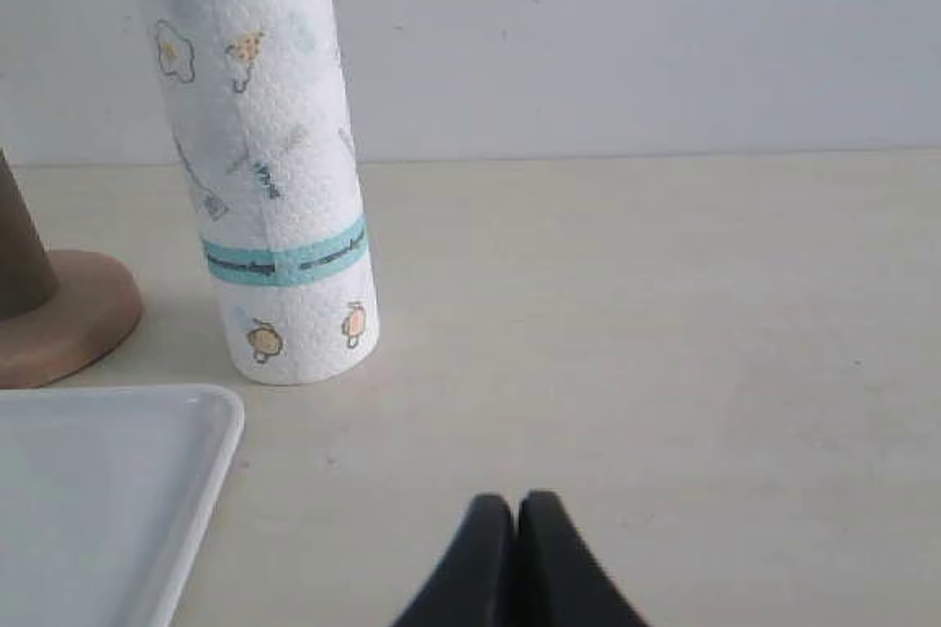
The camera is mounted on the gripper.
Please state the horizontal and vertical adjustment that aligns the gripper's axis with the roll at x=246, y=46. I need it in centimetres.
Left: 10.9cm, then up: 6.7cm
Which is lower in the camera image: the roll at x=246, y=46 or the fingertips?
The fingertips
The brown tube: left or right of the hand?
Left
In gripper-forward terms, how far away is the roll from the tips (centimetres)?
25.4cm
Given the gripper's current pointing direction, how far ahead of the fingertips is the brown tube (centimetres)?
34.2cm
